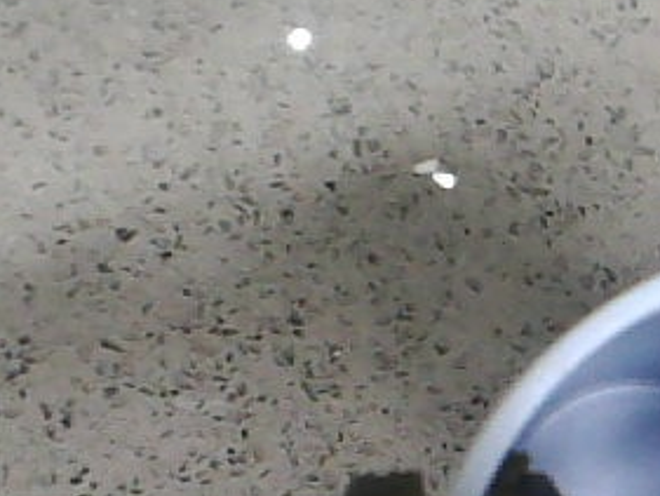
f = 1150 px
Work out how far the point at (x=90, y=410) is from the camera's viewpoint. 22.6 centimeters
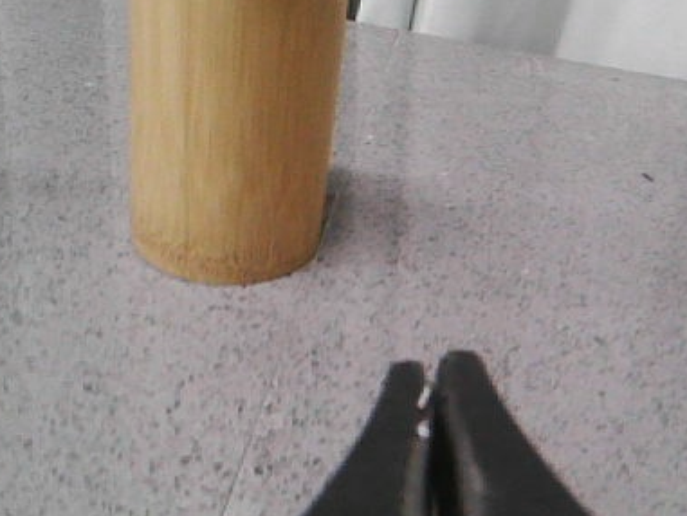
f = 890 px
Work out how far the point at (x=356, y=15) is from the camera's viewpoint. 68.0 centimeters
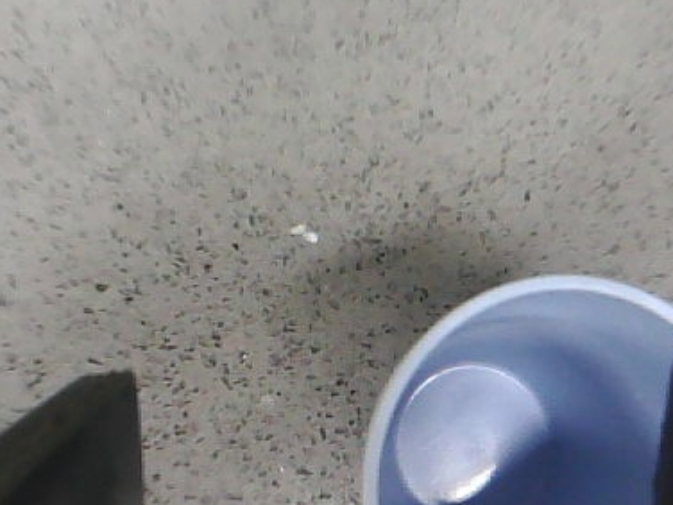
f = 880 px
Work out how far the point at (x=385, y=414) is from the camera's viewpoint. 16.8 centimeters
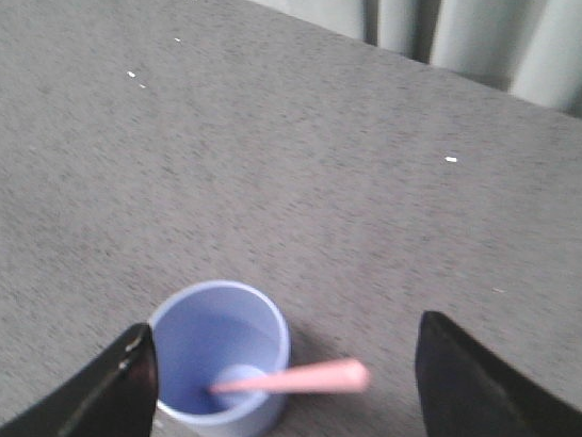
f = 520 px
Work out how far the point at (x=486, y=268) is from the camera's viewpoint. 40.6 centimeters
